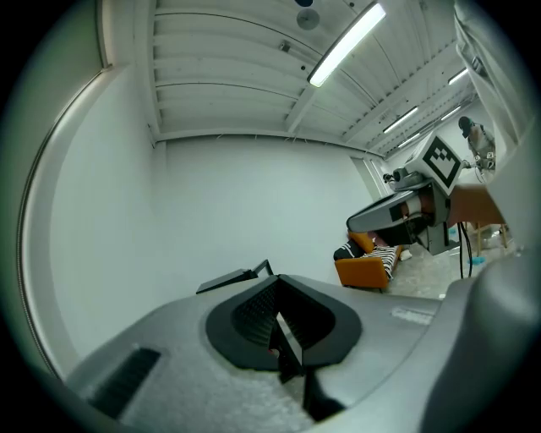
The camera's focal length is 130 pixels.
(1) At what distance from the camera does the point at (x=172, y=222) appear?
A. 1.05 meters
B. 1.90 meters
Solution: A.
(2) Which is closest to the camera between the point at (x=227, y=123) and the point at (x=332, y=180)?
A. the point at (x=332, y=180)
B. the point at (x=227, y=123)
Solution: B.
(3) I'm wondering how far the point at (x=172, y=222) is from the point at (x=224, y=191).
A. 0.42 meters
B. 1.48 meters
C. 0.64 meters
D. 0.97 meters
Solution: C.
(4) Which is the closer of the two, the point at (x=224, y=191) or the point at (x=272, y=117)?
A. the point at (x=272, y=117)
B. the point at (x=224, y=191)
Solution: B.
